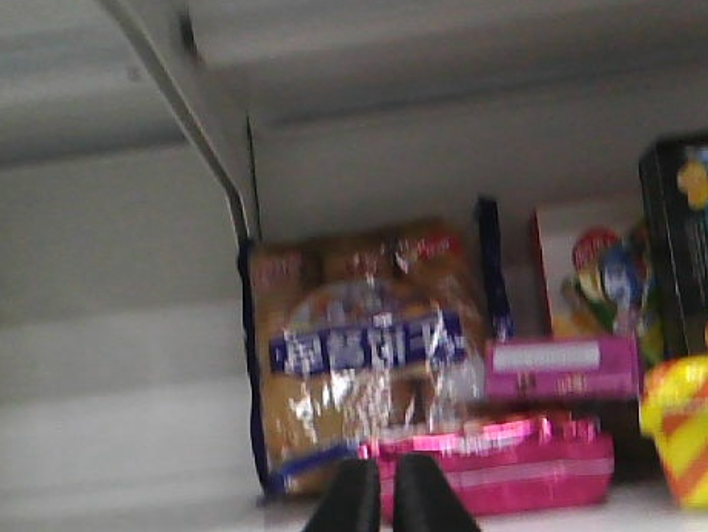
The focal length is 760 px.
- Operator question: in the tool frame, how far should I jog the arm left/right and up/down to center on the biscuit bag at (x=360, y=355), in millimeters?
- 11 mm left and 140 mm down
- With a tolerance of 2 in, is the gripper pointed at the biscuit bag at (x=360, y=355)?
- no
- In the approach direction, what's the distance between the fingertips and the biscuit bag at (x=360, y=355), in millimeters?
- 387 mm
